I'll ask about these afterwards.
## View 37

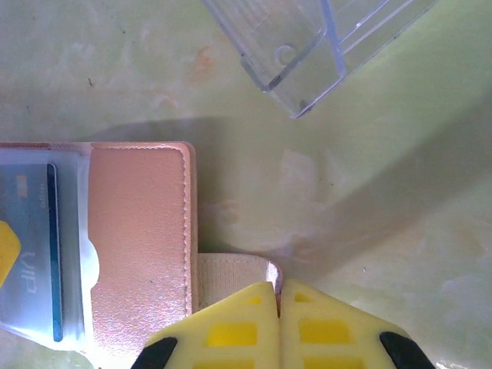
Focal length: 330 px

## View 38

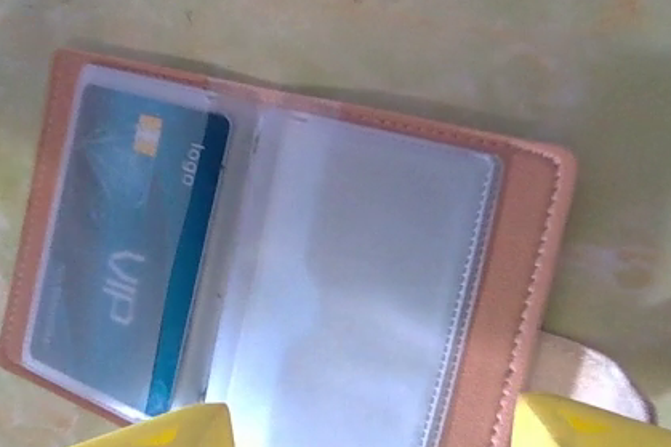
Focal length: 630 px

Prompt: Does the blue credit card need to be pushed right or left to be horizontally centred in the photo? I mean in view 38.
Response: right

